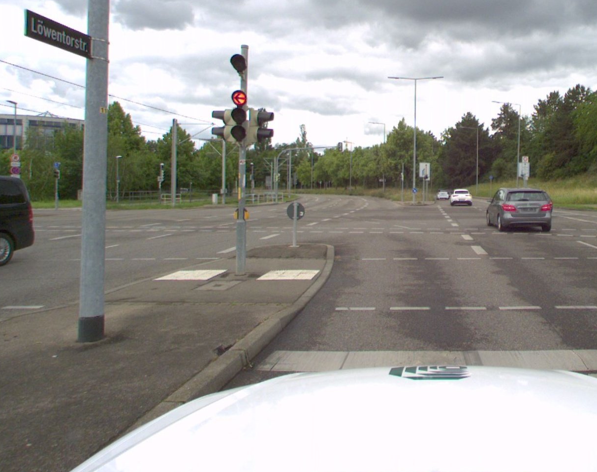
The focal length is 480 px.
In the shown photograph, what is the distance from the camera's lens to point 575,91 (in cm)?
5974

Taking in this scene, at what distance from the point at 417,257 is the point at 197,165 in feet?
225

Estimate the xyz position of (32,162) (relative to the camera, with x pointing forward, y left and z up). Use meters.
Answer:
(54.49, 24.85, 7.48)

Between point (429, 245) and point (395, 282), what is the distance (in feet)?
15.1

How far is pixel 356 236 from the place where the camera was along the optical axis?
15109mm

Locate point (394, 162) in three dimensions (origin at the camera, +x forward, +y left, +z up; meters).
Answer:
(58.59, -12.13, 9.01)

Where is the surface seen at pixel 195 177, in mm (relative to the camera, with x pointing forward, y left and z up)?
(77088, 14393, 8772)

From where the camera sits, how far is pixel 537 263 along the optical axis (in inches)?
341

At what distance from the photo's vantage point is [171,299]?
7.25 meters

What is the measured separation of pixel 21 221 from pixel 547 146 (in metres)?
71.3

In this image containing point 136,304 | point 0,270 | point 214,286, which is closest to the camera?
point 136,304

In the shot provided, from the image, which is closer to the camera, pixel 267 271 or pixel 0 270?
pixel 267 271

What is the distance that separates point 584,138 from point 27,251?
6608 cm

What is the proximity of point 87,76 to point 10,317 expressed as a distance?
116 inches

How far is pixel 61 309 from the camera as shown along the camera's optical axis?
22.3ft

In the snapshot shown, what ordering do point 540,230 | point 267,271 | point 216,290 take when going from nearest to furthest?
point 216,290, point 267,271, point 540,230

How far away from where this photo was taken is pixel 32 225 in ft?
40.3

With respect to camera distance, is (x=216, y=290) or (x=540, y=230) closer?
(x=216, y=290)

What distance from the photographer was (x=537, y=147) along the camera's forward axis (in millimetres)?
70777

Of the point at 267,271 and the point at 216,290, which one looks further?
the point at 267,271

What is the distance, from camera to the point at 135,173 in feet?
193

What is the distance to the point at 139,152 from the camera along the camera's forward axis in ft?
208

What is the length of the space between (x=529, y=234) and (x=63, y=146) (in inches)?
2476
